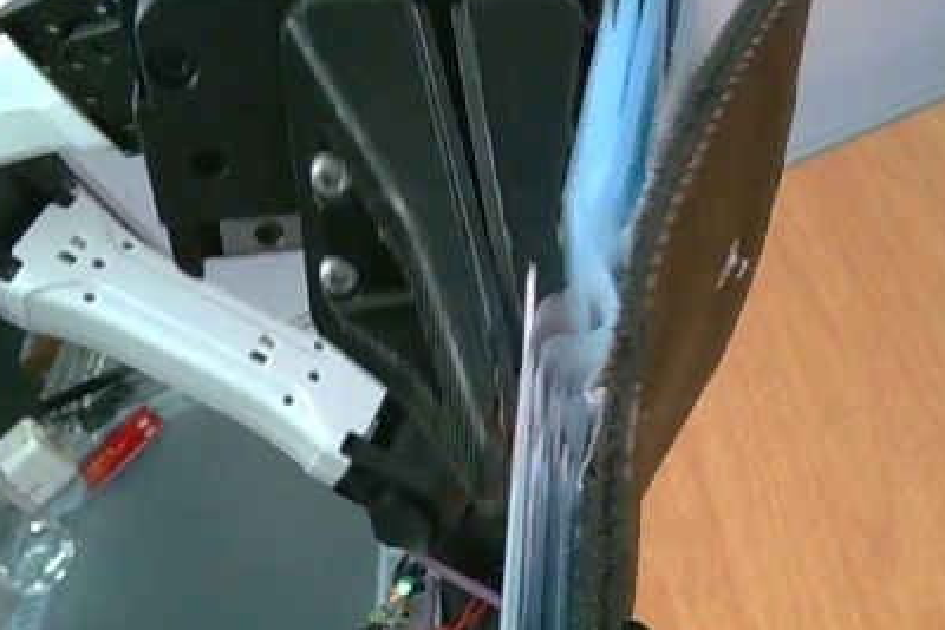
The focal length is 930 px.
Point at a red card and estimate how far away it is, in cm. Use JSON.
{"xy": [121, 444], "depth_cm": 86.6}
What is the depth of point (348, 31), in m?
0.142
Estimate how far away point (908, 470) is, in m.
0.493
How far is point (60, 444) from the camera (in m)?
0.887
